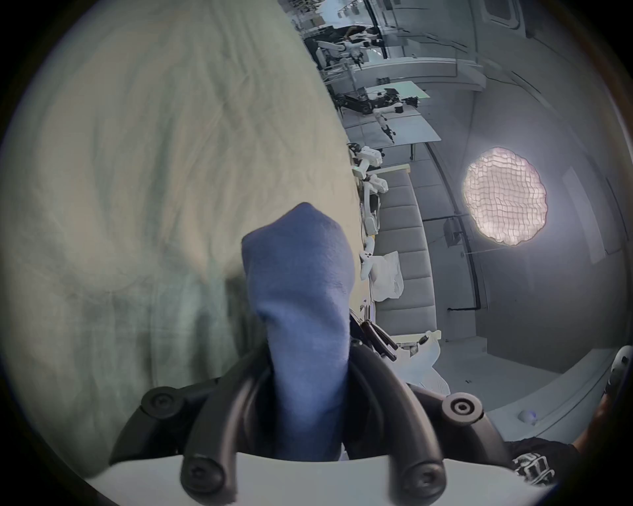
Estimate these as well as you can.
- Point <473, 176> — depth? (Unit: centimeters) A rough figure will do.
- approximately 113 cm
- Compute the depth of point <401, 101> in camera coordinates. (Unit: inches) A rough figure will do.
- approximately 73 in
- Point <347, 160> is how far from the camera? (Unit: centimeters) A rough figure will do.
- approximately 77 cm
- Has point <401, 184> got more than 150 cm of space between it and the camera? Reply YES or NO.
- NO
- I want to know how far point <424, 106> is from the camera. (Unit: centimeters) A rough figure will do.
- approximately 456 cm
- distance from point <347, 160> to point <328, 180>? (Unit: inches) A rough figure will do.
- approximately 19 in
